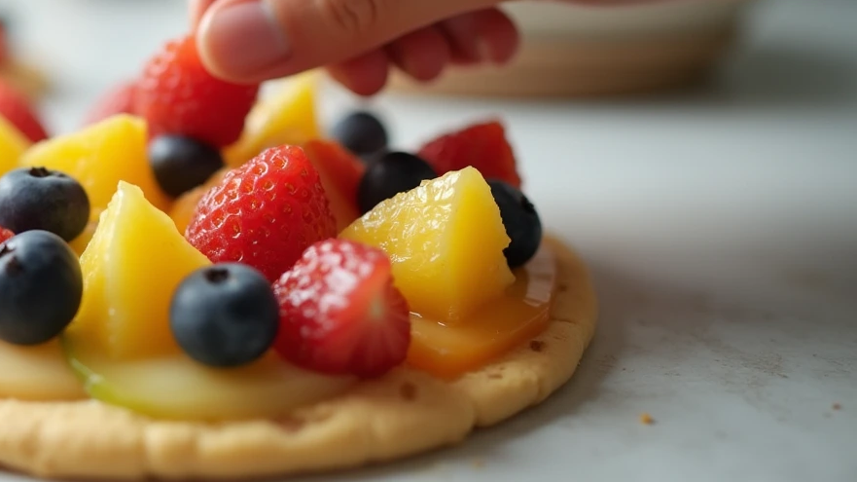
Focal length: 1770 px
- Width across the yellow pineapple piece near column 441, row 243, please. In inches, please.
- 0.9 inches
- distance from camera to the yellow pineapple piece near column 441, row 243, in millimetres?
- I'd say 284 millimetres.
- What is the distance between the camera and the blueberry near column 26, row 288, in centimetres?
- It's about 26.8 centimetres away.
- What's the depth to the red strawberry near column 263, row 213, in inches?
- The camera is 11.3 inches from the red strawberry near column 263, row 213.
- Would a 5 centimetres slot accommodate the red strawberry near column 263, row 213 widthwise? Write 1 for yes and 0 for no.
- 1
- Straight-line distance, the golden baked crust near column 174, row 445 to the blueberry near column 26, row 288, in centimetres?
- roughly 3.3 centimetres
